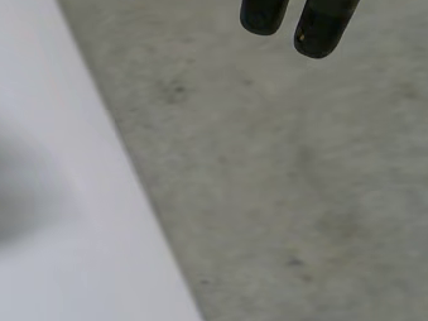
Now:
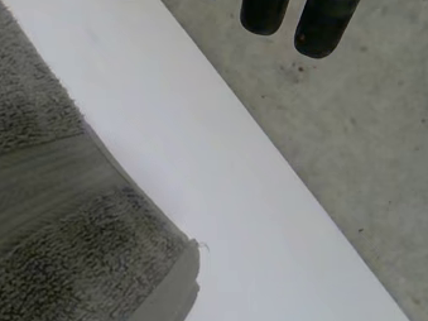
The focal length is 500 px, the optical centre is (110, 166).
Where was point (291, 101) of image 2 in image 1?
[161, 123]
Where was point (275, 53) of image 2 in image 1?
[158, 65]
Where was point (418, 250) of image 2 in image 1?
[258, 315]
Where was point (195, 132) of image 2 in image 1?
[39, 126]
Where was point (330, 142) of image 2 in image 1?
[192, 177]
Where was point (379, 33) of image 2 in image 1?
[266, 69]
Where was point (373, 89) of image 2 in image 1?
[248, 128]
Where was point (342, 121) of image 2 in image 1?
[210, 157]
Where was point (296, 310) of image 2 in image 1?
out of view
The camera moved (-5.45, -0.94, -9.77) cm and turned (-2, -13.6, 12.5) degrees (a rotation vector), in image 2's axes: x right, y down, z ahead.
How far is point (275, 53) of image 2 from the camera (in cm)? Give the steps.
In image 1: (158, 65)
Lens distortion: small
Without the rotation = (158, 65) rotated by (2, 13.6, -12.5) degrees = (256, 20)
Disparity in y = 20 - 53 = -33 px
Pixels from centre = 20 - 166 = -146 px
Depth = (focal length · move down - pixels from centre · move ahead) / disparity = (500 · (-0.94) - (-146) · (-9.77)) / (-33) = (-470 - 1426.42) / (-33) = -1896.42 / (-33) = 57.5 cm
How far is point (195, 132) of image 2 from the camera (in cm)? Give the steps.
In image 1: (39, 126)
Lens distortion: small
Without the rotation = (39, 126) rotated by (2, 13.6, -12.5) degrees = (148, 112)
Disparity in x = 148 - 195 = -47 px
Pixels from centre = 148 - 110 = 38 px
Depth = (focal length · move right - pixels from centre · move ahead) / disparity = (500 · (-5.45) - 38 · (-9.77)) / (-47) = (-2725 - (-371.26)) / (-47) = -2353.74 / (-47) = 50.1 cm
